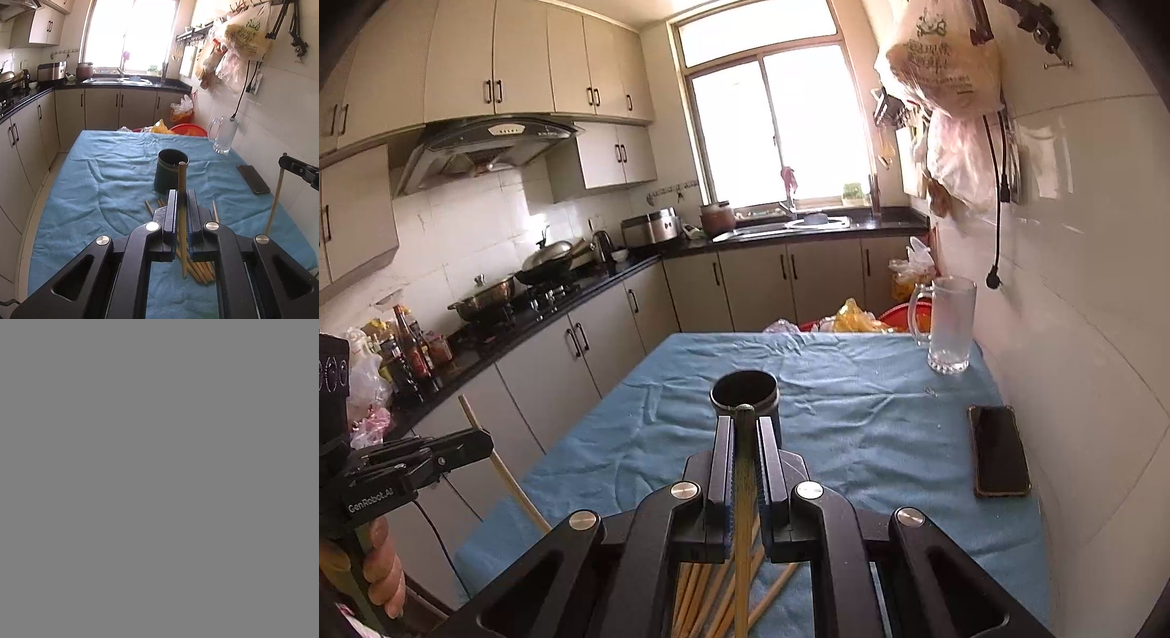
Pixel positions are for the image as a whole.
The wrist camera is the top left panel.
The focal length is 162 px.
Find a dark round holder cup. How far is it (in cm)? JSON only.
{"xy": [170, 173], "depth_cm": 38.9}
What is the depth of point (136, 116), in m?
1.588
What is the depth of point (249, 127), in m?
0.810
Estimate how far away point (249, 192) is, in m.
0.505
